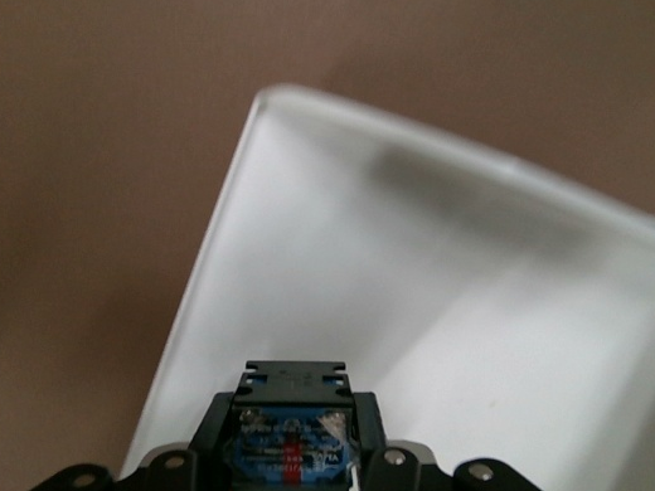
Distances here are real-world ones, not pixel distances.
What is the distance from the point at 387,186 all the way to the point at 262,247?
0.07 m

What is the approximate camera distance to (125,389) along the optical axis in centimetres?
26.3

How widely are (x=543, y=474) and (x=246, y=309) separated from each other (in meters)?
0.18

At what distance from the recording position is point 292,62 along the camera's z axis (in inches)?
9.35

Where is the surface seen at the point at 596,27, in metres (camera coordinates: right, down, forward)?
(0.139, -0.113, 0.249)

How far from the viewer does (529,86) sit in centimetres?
25.2

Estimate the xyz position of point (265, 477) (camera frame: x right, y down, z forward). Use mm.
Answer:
(-16, 60, 127)

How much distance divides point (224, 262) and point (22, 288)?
0.344 ft

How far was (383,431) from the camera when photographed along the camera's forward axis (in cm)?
13.2

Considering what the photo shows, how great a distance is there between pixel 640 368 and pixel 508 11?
19.6 centimetres

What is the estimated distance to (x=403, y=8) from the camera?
237 mm

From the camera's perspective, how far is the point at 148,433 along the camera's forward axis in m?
0.26

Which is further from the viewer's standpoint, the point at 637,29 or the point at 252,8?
the point at 637,29

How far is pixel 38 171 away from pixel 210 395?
0.14m

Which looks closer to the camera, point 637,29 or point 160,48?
point 160,48

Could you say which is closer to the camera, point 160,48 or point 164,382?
point 160,48

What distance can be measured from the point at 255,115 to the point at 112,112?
2.70 inches

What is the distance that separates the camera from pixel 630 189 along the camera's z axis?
10.66 inches

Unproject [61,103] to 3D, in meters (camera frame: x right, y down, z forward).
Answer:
(-0.127, -0.068, 0.230)

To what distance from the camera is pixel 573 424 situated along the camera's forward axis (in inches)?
10.15

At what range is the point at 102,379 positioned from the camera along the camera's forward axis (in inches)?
10.26
